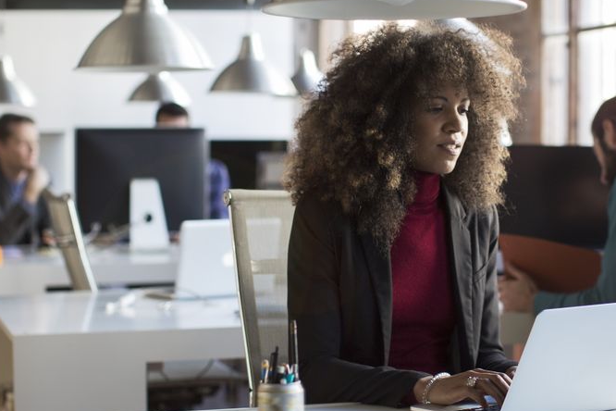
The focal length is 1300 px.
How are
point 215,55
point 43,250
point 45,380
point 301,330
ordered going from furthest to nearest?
point 215,55
point 43,250
point 45,380
point 301,330

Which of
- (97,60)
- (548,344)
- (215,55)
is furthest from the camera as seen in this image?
(215,55)

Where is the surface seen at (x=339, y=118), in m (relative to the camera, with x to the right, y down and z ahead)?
(0.07, -0.18, 2.71)

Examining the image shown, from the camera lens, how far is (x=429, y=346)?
267cm

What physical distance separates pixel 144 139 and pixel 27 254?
90 cm

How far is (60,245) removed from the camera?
488 centimetres

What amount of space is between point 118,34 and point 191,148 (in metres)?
1.40

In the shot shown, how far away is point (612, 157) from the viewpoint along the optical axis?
14.1 ft

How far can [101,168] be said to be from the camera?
5.76m

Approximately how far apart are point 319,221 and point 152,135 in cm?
330

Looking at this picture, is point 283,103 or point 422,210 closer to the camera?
point 422,210

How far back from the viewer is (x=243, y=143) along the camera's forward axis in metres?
9.56

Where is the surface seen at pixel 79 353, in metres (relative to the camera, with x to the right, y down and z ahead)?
(-0.63, 0.41, 3.64)

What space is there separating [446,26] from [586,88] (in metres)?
3.95

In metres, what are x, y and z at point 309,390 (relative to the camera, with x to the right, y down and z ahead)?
(0.00, 0.36, 2.52)

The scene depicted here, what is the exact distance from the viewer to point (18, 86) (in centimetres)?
840

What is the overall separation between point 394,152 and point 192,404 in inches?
88.7

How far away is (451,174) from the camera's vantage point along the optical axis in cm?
279

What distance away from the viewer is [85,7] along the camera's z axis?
9.81 meters

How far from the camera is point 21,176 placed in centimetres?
699

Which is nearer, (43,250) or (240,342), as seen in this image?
(240,342)

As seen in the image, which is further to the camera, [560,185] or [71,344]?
[560,185]

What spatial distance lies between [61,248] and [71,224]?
334 mm
